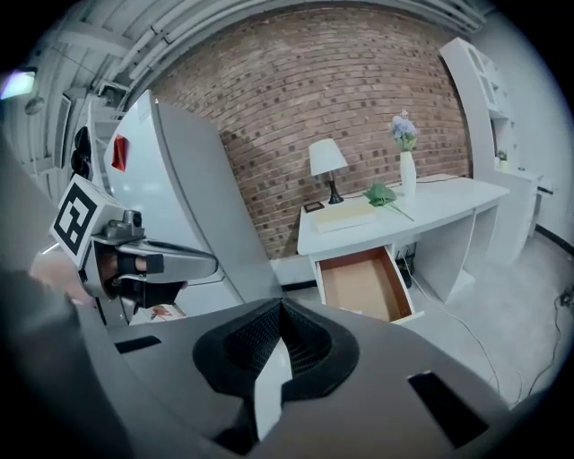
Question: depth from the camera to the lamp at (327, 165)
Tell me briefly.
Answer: About 638 mm.

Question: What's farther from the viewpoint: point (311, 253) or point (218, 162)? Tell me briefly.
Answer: I'd go with point (218, 162).

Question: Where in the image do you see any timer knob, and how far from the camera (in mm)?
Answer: I can't spot any timer knob.

